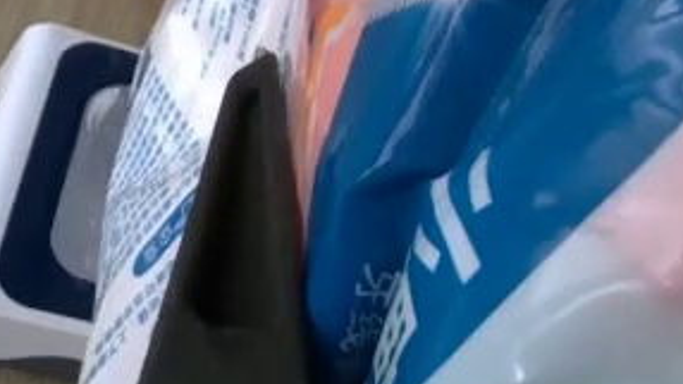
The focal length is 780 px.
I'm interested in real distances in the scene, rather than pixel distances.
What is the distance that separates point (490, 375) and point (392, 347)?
0.52 inches

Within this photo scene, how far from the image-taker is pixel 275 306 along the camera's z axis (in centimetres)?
8.4

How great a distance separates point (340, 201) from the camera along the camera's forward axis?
85 mm

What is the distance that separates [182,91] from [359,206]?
6.3 cm

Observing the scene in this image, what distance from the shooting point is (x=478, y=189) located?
3.14 inches

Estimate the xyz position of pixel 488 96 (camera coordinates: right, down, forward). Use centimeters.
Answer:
(1.5, -1.0, 8.1)

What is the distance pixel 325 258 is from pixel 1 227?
16.1 cm

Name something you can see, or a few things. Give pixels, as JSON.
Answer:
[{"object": "packet", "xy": [598, 113]}, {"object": "scanner", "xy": [37, 220]}]

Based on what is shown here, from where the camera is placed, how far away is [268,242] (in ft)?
0.293

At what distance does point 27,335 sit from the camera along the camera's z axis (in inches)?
8.62

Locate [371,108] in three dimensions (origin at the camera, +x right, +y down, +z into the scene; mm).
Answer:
(3, -9, 85)

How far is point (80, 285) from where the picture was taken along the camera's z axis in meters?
0.228

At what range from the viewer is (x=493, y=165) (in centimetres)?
7.9

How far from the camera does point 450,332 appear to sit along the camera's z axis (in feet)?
0.252
